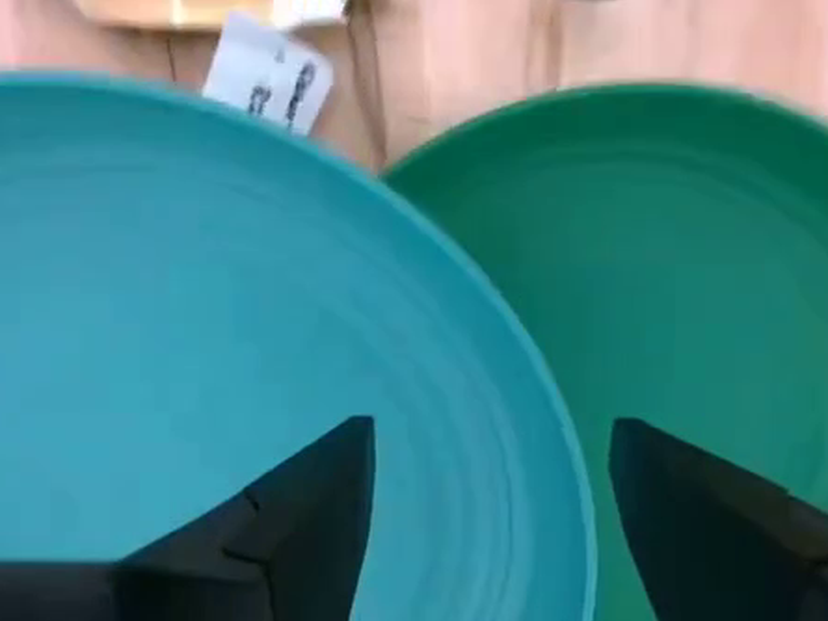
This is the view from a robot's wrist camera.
Question: how far do I still have to push forward to be even with the deep green plate at (773, 276)
Options: 2.8 inches | 4.5 inches
Answer: 4.5 inches

Question: left shift needed to align gripper with the deep green plate at (773, 276)?
Options: No | Yes
Answer: No

